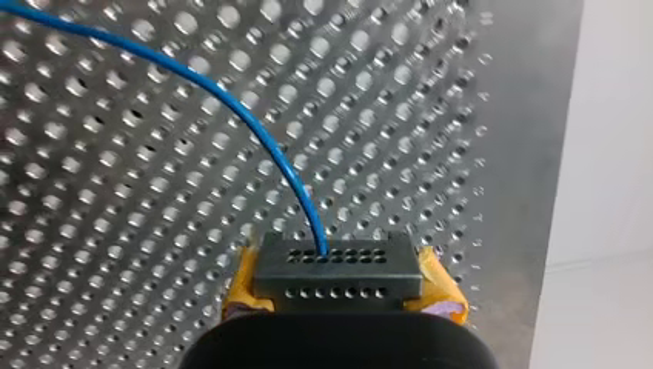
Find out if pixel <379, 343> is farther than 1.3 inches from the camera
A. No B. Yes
B.
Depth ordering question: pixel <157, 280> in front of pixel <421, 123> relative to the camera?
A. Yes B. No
B.
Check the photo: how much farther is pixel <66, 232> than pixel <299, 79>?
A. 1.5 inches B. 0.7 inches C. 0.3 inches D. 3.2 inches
A.
